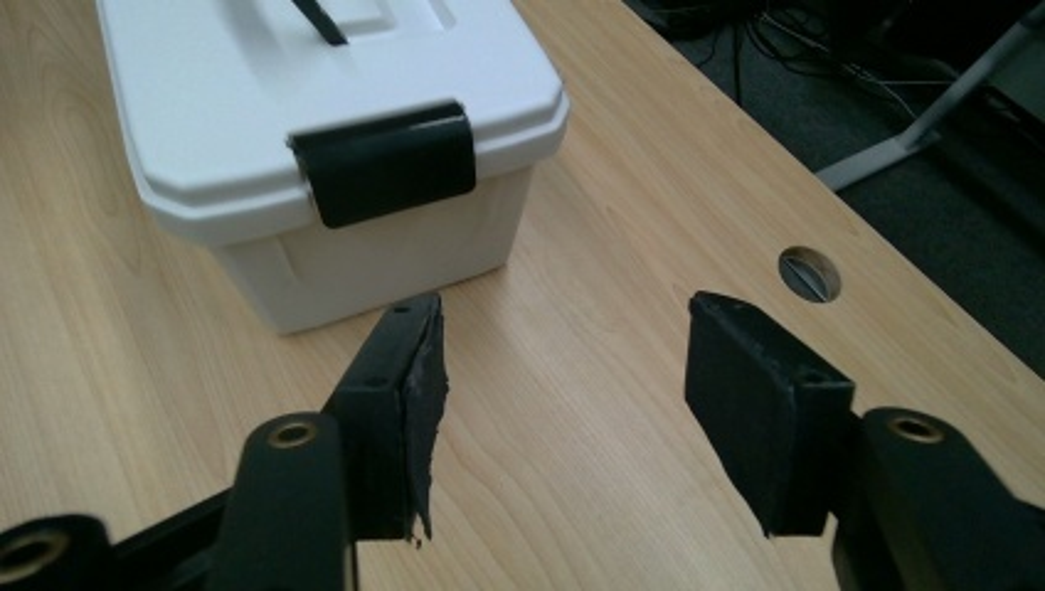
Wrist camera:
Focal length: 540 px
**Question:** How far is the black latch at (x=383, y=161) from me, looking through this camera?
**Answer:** 20.9 cm

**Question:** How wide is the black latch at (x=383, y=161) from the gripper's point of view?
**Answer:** 3.7 cm

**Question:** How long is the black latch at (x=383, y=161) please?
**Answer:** 6.5 cm

